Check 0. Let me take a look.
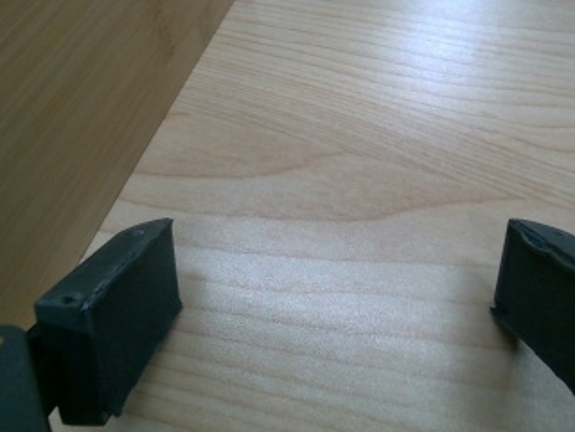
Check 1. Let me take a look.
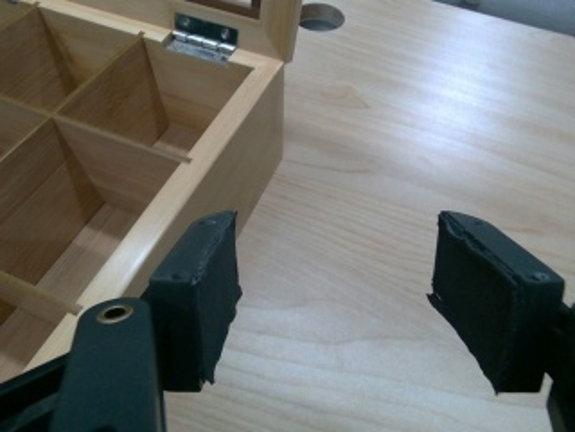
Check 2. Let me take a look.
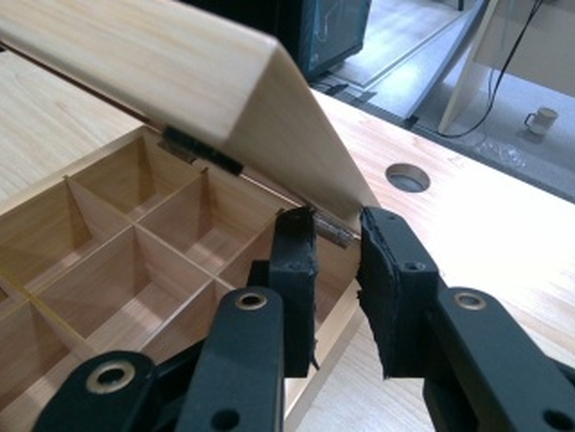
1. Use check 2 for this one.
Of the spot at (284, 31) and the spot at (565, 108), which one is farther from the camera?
The spot at (565, 108).
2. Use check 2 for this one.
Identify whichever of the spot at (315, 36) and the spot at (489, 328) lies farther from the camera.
The spot at (315, 36).
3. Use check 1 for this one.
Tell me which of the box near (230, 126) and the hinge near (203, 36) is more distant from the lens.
The hinge.
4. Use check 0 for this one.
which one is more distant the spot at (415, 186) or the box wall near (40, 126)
The spot at (415, 186).
